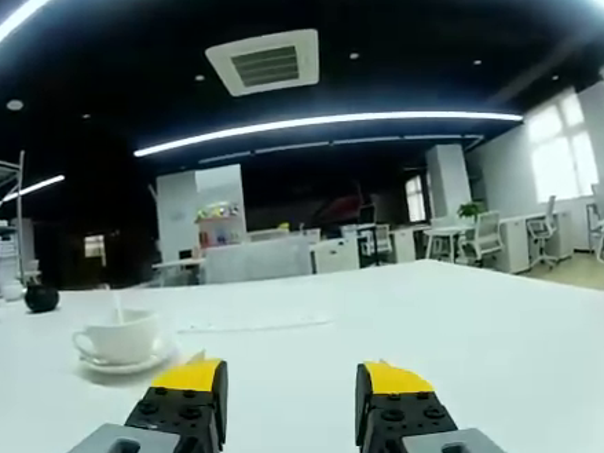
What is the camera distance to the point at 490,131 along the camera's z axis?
4.863 meters

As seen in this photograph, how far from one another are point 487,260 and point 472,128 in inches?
111.63

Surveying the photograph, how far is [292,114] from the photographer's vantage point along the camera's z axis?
3733 mm

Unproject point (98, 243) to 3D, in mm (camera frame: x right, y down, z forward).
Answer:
(-3745, 304, 4409)

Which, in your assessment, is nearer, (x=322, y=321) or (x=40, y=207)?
(x=322, y=321)

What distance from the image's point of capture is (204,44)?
6.739 ft

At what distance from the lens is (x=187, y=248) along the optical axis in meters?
5.327

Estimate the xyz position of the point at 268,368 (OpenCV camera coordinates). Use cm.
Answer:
(-3.9, 17.3, 32.4)

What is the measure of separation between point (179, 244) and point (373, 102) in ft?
14.096

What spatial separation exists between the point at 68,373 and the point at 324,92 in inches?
137.84

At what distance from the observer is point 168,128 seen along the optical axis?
3495 mm

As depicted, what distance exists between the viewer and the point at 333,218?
5.310 m

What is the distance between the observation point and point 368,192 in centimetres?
539.8

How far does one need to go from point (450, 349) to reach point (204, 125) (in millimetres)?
3950

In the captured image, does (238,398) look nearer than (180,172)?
Yes

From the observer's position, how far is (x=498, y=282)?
1.718 ft

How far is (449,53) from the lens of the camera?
7.860ft

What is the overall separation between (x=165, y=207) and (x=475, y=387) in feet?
19.537

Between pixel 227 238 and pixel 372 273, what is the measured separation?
3401mm

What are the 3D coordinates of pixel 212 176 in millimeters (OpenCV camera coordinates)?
(-1359, -759, 4250)

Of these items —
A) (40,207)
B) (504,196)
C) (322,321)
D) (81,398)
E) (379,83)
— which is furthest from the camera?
(504,196)

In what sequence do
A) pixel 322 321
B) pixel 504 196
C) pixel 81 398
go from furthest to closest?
pixel 504 196 → pixel 322 321 → pixel 81 398

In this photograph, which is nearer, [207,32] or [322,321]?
[322,321]
